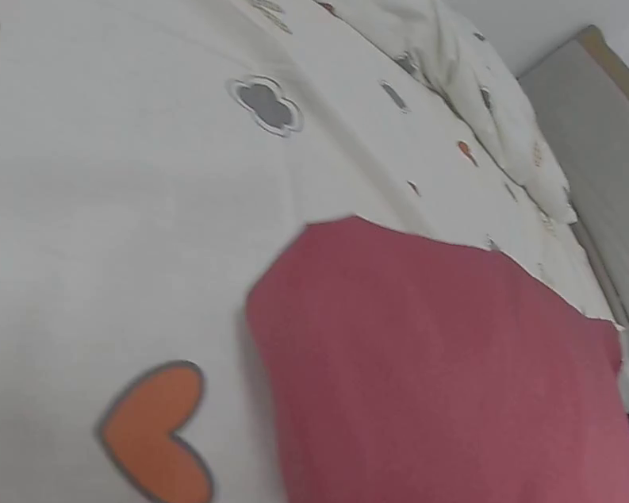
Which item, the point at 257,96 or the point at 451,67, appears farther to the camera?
the point at 451,67

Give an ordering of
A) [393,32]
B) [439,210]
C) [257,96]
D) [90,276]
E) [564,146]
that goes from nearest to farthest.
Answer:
1. [90,276]
2. [257,96]
3. [439,210]
4. [393,32]
5. [564,146]

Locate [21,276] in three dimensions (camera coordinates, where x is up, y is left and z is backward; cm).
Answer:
(-0.3, 7.7, -9.5)

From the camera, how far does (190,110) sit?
0.182 meters

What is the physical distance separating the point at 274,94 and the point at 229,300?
15.2 centimetres

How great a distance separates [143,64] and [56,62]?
0.042 m

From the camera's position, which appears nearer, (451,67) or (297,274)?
(297,274)

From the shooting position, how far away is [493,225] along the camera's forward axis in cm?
42.0

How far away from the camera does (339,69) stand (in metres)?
0.356

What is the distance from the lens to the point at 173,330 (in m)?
0.116

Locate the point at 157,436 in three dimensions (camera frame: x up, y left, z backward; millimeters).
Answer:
(-47, 41, -95)

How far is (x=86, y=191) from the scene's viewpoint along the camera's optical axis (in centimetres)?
12.3

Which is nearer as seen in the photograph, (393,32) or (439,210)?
(439,210)

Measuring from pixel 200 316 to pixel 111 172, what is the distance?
0.059 m

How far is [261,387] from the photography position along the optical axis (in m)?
0.125

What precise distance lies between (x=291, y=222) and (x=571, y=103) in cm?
129.0

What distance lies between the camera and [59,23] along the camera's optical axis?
160 millimetres

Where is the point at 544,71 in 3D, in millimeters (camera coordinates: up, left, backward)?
(604, -724, -1211)

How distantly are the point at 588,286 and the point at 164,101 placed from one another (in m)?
0.849

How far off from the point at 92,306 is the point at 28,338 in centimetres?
2.0

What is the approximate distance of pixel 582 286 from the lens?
68.6 centimetres

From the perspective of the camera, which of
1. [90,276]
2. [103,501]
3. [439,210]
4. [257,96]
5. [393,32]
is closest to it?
[103,501]

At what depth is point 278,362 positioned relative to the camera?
106 millimetres
